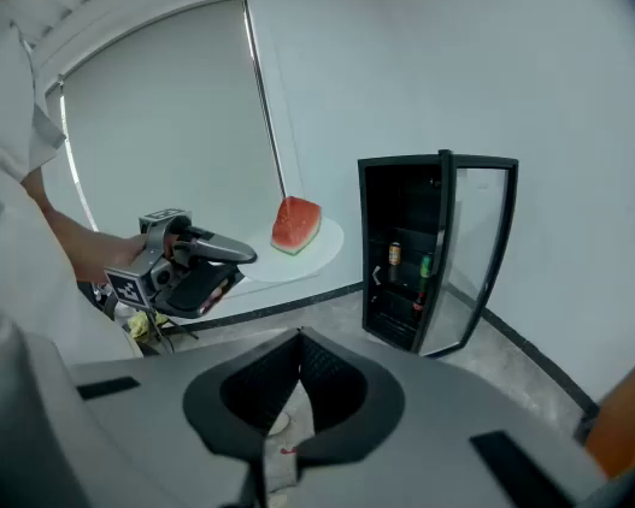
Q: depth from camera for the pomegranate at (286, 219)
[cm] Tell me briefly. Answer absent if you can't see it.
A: absent
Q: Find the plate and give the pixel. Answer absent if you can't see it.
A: (317, 252)
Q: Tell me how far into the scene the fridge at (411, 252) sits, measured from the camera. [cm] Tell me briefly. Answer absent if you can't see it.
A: Relative to the camera, the fridge at (411, 252) sits at a depth of 97.5 centimetres.
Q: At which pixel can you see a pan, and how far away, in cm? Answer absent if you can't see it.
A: absent
